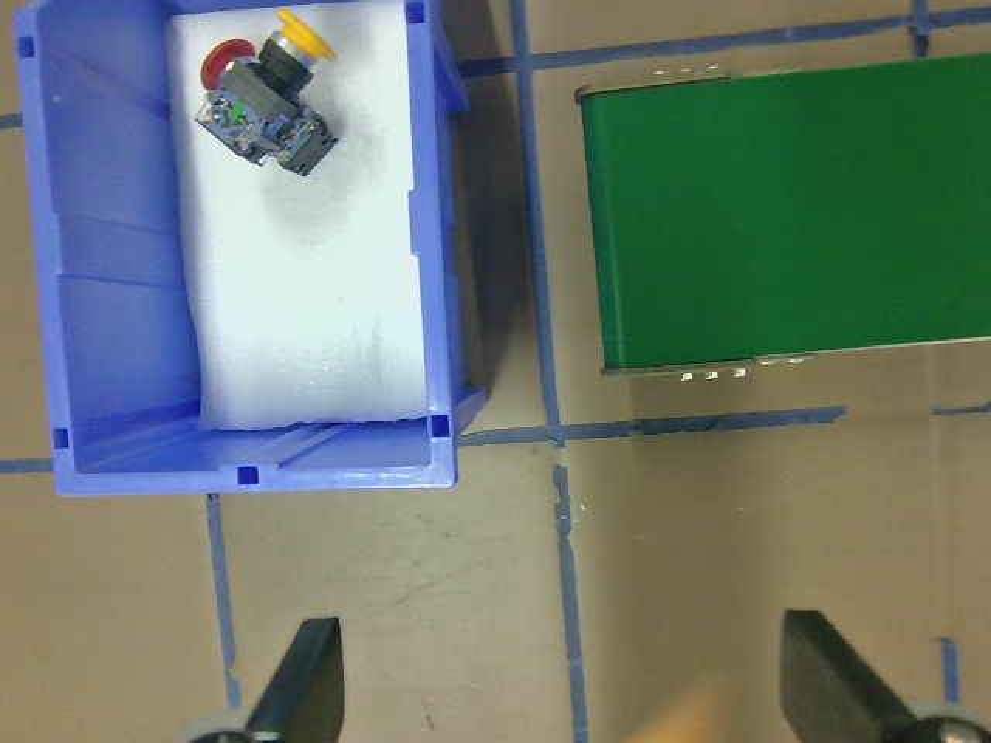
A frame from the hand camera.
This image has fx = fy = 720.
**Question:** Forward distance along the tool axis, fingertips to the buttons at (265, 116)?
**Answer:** 24.2 centimetres

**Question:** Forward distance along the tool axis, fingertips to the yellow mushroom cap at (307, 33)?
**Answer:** 24.2 centimetres

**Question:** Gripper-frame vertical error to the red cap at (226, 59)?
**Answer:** 20.8 centimetres up

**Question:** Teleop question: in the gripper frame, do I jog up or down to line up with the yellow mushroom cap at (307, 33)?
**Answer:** Up

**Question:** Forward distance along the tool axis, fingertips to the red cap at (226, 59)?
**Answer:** 27.4 centimetres

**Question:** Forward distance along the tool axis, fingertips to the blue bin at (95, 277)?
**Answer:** 22.3 centimetres

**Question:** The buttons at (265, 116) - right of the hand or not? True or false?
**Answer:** False

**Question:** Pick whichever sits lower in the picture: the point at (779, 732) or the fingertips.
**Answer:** The point at (779, 732)

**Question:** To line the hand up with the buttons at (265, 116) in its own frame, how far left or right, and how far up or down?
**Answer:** 13.9 centimetres left; 16.8 centimetres up

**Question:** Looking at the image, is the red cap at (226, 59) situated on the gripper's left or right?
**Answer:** Left

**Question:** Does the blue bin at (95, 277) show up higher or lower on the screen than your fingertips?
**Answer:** Higher

